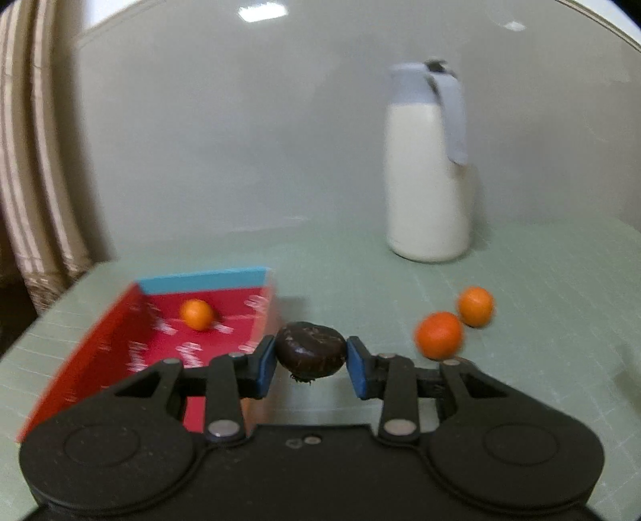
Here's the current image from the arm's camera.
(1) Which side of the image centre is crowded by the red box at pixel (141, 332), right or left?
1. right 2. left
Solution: 2.
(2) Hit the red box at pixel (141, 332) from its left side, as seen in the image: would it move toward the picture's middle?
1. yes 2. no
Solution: 1.
